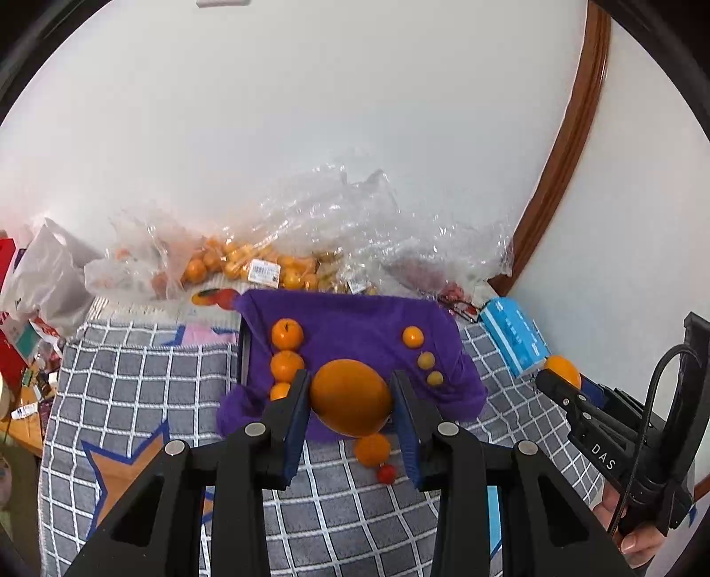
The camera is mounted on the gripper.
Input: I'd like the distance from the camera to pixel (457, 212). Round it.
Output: around 56cm
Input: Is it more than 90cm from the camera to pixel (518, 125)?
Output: no
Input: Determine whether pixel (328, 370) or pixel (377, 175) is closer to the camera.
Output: pixel (328, 370)
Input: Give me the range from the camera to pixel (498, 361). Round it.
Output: around 44cm
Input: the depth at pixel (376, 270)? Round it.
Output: around 46cm
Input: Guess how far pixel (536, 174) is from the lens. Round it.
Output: around 53cm
